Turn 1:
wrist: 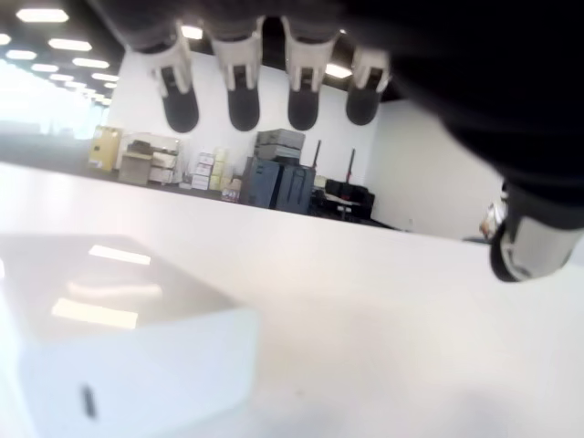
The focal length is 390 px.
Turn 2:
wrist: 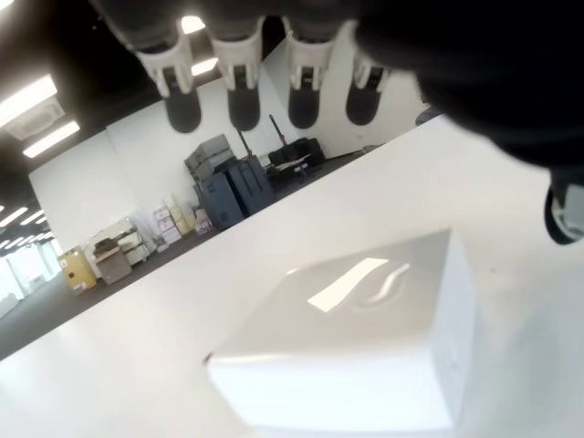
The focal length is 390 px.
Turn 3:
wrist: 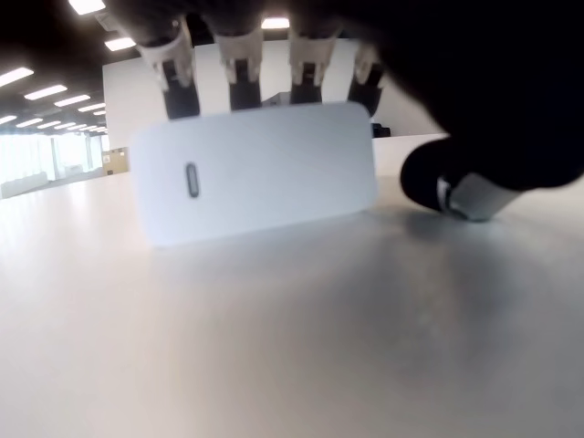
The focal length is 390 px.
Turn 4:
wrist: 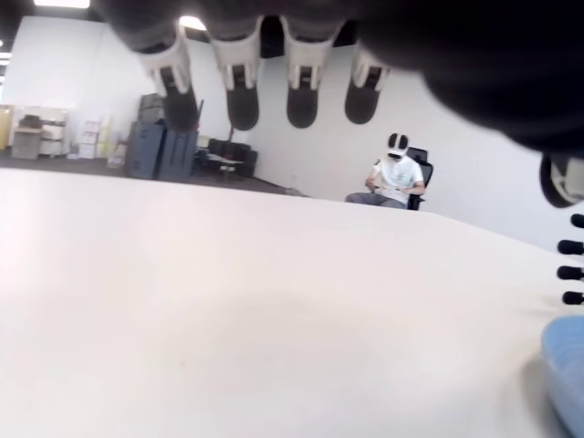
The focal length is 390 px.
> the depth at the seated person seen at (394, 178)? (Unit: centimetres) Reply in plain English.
Roughly 334.1 centimetres from the viewpoint.
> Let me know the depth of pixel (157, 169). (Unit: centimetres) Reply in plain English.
464.6 centimetres, roughly.
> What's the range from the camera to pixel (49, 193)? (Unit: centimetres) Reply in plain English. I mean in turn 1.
31.0 centimetres, roughly.
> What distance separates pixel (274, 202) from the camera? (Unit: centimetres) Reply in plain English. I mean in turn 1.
Pixel (274, 202) sits about 497.2 centimetres away.
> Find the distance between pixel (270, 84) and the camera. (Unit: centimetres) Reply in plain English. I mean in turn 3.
583.1 centimetres.
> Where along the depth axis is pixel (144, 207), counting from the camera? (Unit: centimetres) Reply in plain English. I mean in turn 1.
Approximately 35.3 centimetres.
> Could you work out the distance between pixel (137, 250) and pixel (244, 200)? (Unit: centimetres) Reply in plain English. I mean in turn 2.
201.2 centimetres or so.
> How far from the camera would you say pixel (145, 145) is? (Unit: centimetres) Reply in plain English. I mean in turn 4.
453.2 centimetres.
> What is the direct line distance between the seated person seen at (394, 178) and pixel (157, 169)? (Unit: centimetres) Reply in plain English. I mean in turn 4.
My estimate is 296.3 centimetres.
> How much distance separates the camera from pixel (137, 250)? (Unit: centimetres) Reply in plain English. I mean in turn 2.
554.9 centimetres, roughly.
